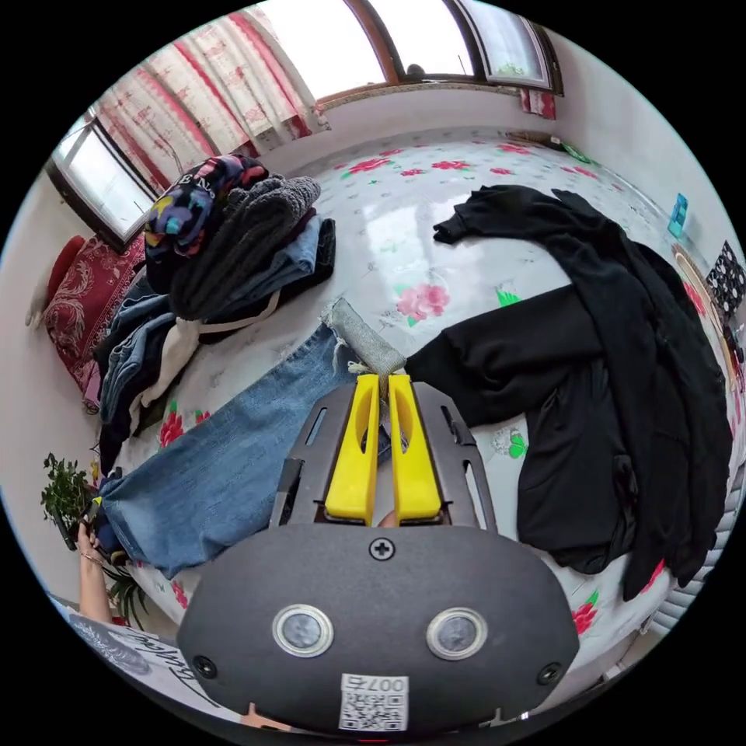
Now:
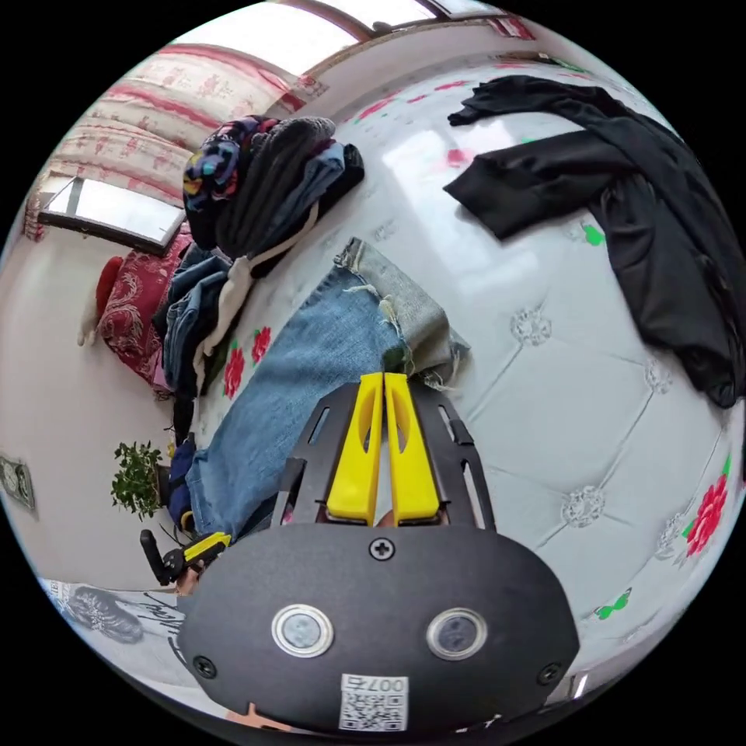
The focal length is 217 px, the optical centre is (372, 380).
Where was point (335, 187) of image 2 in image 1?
[300, 282]
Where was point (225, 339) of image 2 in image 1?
[164, 396]
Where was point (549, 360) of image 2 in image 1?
hidden
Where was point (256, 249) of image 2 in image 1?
[209, 316]
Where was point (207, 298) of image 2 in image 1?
[151, 347]
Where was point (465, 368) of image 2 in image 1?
hidden
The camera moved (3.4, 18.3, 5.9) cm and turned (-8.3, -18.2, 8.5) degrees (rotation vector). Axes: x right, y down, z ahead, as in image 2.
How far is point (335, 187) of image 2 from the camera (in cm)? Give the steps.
Same point in image 1: (300, 282)
Lens distortion: too large to triangulate
Estimated depth ≈ 40.3 cm
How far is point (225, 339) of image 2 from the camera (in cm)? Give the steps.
Same point in image 1: (164, 396)
Lens distortion: too large to triangulate
Estimated depth ≈ 65.4 cm
